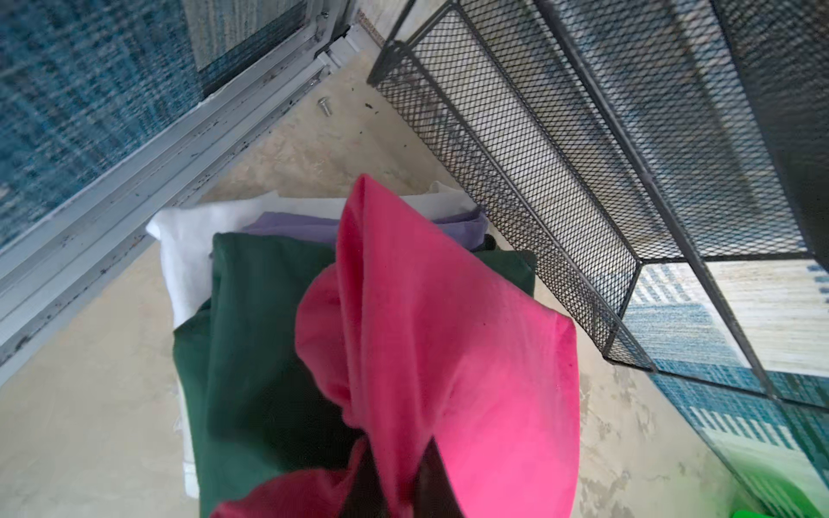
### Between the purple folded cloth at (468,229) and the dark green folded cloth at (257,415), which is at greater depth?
the purple folded cloth

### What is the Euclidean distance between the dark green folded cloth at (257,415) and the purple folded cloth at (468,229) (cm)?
about 19.8 cm

